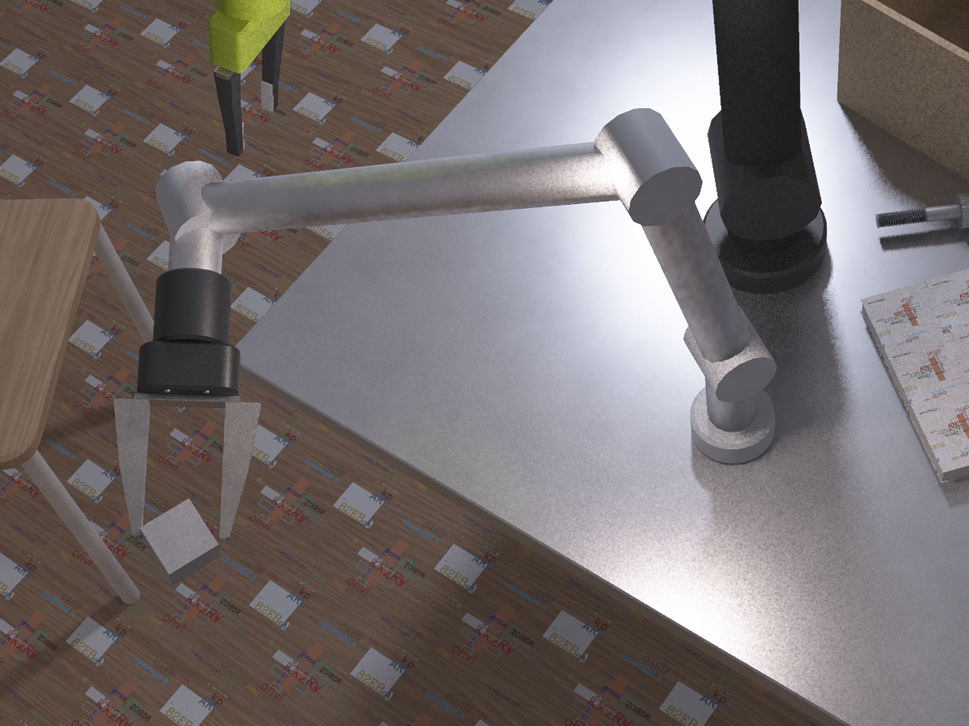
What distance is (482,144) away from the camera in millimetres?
1894

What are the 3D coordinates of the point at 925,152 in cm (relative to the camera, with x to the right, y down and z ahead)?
(48.0, -23.0, 178.8)

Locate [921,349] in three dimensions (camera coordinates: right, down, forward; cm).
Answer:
(43.3, -1.3, 162.9)

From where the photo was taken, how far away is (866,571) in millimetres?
1529

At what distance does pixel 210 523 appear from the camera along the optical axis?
2.558 m

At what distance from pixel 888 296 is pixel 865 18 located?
0.296 m

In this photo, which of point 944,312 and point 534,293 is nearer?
point 944,312

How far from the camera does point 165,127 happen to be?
10.017ft

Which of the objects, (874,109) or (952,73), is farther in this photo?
(874,109)

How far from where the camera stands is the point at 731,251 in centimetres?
171.4

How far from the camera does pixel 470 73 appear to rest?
118.70 inches

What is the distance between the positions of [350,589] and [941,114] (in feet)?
3.824

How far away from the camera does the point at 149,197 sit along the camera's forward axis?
9.714ft

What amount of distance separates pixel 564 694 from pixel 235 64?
3.902ft

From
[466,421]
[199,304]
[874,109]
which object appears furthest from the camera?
[874,109]

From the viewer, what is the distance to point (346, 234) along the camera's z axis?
1.849 metres

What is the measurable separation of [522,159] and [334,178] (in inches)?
7.37
